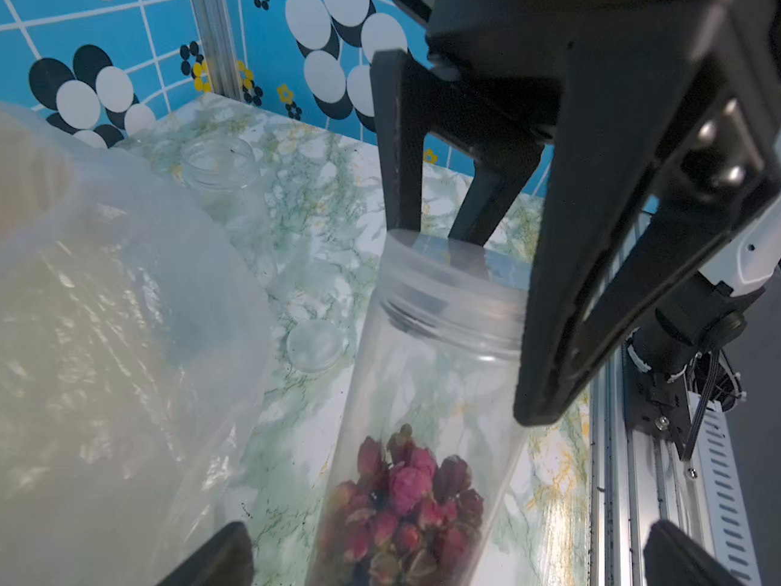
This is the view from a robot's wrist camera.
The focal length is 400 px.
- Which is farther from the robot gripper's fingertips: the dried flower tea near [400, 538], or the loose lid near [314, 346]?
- The loose lid
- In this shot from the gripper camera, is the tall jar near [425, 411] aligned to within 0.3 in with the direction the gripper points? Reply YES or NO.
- NO
